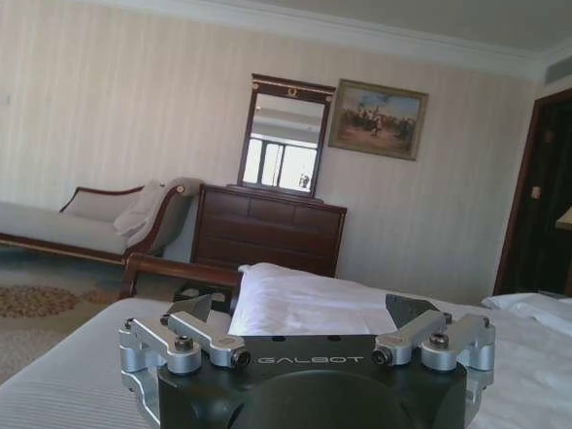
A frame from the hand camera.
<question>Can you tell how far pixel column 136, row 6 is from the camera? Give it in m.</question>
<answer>3.32 metres</answer>
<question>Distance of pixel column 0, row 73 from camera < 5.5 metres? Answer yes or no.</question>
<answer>yes</answer>
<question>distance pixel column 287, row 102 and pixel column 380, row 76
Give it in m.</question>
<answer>0.86 metres</answer>
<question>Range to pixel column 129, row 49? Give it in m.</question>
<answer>3.35 metres</answer>
